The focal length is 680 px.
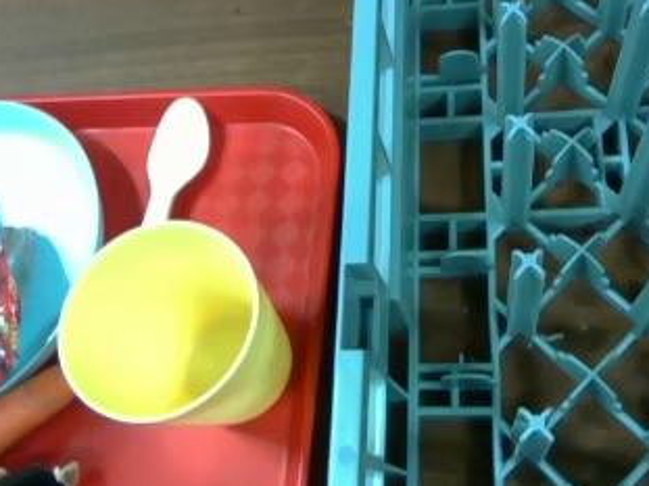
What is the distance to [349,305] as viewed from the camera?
0.225 m

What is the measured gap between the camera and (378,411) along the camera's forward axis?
0.758ft

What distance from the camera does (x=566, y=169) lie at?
12.03 inches

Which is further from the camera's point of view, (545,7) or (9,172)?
(9,172)

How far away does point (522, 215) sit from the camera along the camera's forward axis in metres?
0.288

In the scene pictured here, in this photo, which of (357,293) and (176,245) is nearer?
(357,293)

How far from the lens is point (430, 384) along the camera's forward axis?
291 mm

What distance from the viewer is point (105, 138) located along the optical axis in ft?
1.300

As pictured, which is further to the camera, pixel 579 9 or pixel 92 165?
pixel 92 165

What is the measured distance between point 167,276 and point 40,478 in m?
0.195

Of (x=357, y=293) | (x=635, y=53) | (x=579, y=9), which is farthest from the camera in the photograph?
(x=579, y=9)

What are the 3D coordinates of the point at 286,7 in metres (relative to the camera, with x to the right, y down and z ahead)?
(-0.021, -0.140, 0.406)

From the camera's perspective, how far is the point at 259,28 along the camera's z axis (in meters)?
0.404

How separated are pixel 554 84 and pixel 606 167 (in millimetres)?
52

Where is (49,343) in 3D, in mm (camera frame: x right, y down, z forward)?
(-131, 48, 336)

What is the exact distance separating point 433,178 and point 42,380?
210 mm

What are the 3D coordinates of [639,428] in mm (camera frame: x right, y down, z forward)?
(127, 75, 261)

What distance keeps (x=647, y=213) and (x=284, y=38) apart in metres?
0.225

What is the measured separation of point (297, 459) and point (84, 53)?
284 mm

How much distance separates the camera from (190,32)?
416 millimetres

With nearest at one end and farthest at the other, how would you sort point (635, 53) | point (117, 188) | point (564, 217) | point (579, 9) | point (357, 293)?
point (357, 293) < point (635, 53) < point (564, 217) < point (579, 9) < point (117, 188)

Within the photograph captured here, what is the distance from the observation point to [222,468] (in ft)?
1.016

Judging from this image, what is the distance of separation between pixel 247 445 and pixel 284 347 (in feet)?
0.170
